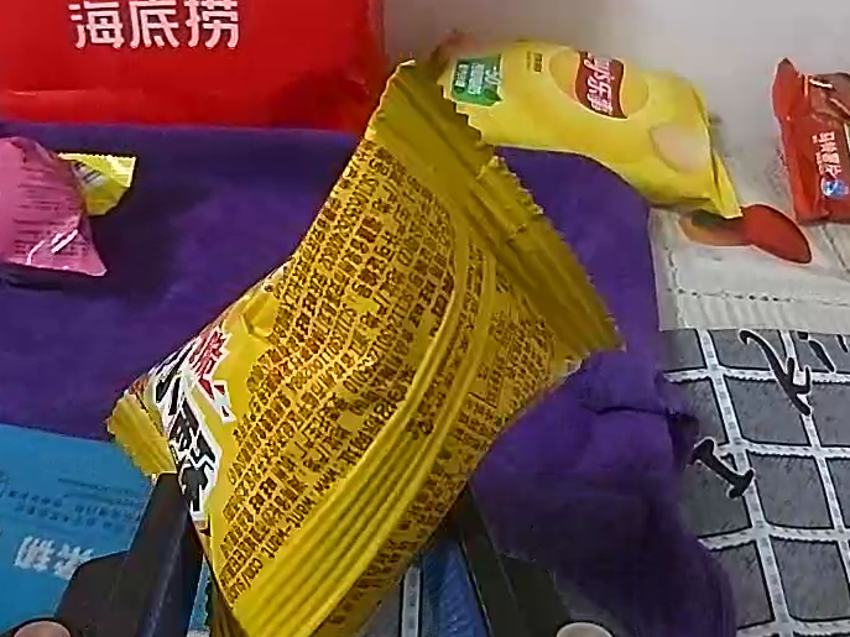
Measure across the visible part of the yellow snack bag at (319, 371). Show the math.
Physical size ~ 3.7 cm
Opposite edges: (237, 301), (461, 491)
Apparent size = sqrt((461 - 237)**2 + (491 - 301)**2) = 294 px
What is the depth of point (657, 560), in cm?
20.7
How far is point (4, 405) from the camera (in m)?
0.291
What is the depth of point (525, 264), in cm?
8.7
